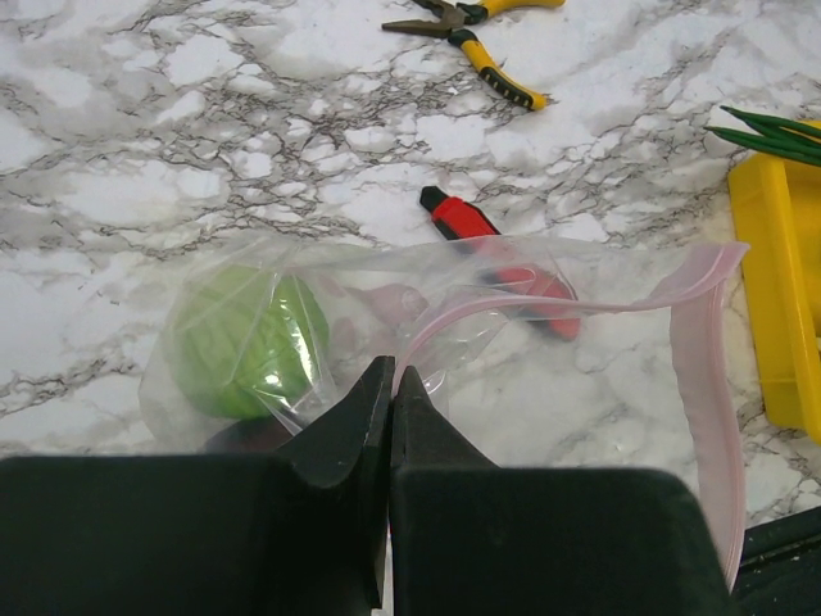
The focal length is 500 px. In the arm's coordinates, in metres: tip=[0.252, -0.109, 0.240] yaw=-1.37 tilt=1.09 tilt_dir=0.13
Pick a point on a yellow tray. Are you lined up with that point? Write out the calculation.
Yellow tray: pixel (774, 191)
Going straight down, the gripper lands at: (364, 402)
Offset right in the image ≈ 0.301 m
Offset up in the image ≈ 0.153 m
Image right, in the arm's axes = (cos(yaw), sin(yaw)) = (cos(-1.37), sin(-1.37)) = (0.199, -0.980)
Image up, in the arm's axes = (-sin(yaw), cos(yaw)) = (0.980, 0.199)
Move = offset right × image right + offset up × image up = 0.301 × (0.199, -0.980) + 0.153 × (0.980, 0.199) = (0.210, -0.265) m
Target = tip + move = (0.252, -0.109) + (0.210, -0.265) = (0.462, -0.374) m
Distance to move = √(0.210² + (-0.265)²) = 0.338 m
Lined up (within 0.02 m)? 0.338 ≥ 0.02, so no
